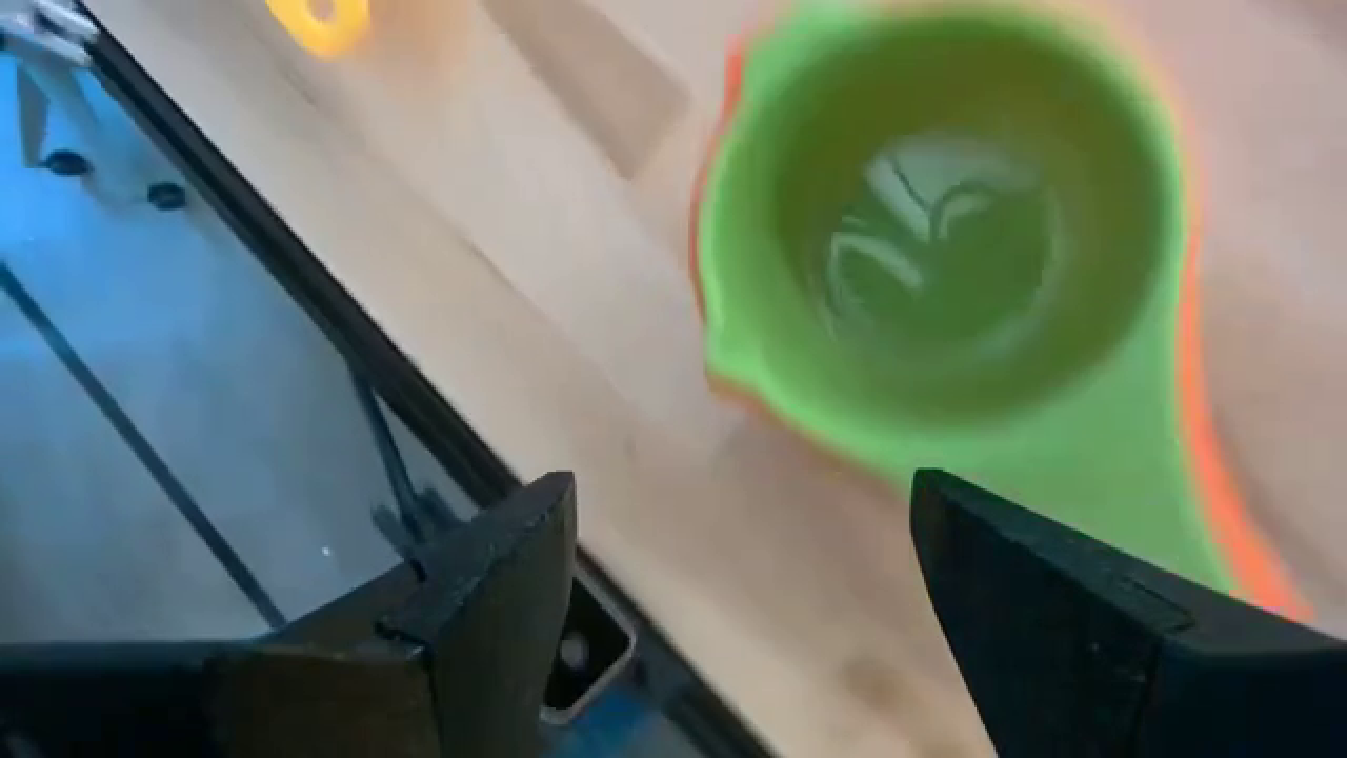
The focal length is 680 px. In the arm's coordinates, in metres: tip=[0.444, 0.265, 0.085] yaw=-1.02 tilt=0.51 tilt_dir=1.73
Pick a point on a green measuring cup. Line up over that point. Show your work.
Green measuring cup: at (941, 209)
Going straight down, the gripper lands at: (804, 456)
Error right in the picture ~ 0.017 m
Error up in the picture ~ 0.048 m
Picture right, in the arm's axes = (cos(yaw), sin(yaw)) = (cos(-1.02), sin(-1.02)) = (0.523, -0.852)
Picture up, in the arm's axes = (-sin(yaw), cos(yaw)) = (0.852, 0.523)
Move = error right * picture right + error up * picture up = 0.017 * (0.523, -0.852) + 0.048 * (0.852, 0.523) = (0.050, 0.011) m
Target = tip + move = (0.444, 0.265) + (0.050, 0.011) = (0.494, 0.276) m
Distance to move = sqrt(0.050**2 + 0.011**2) = 0.051 m
Lined up to begin with (within 0.02 m)? 0.051 >= 0.02, so no
